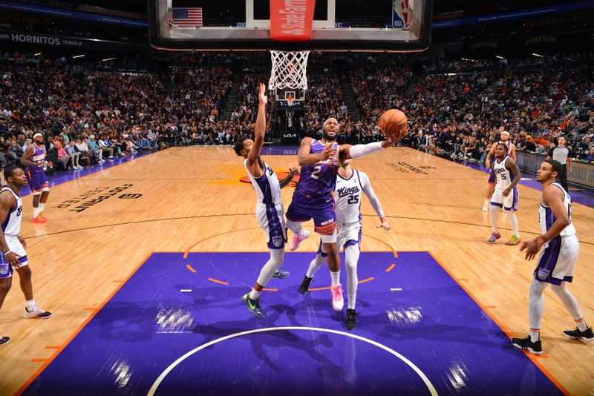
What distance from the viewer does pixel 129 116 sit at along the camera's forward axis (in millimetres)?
26500

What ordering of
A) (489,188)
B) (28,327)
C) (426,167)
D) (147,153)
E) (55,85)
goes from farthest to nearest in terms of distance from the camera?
(55,85) → (147,153) → (426,167) → (489,188) → (28,327)

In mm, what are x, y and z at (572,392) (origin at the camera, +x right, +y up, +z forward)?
(2201, -1559, 3572)

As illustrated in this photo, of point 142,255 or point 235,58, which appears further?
point 235,58

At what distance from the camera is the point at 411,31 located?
8.59 meters

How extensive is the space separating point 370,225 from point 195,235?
11.1ft

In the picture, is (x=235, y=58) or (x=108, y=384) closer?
(x=108, y=384)

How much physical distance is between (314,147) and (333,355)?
199cm

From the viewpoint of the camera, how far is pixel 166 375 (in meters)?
3.80

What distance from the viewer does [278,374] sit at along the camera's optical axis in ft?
12.6

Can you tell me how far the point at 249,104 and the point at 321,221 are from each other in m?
26.2

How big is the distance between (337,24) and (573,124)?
1430cm

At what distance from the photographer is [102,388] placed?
3600 millimetres

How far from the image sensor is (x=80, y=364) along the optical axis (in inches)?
156

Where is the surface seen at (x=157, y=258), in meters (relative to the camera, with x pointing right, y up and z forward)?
(-2.12, -0.92, 6.80)

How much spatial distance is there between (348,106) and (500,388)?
95.5ft

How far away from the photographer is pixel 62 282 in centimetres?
588

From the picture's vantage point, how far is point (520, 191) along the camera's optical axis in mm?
12258

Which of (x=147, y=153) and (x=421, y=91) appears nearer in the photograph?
(x=147, y=153)

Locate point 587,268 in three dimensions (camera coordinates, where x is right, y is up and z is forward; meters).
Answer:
(4.19, -1.01, 6.44)

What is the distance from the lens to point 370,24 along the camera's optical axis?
29.8ft

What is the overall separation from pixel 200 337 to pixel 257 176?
1705mm

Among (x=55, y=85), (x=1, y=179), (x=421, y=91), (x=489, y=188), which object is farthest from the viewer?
(x=421, y=91)
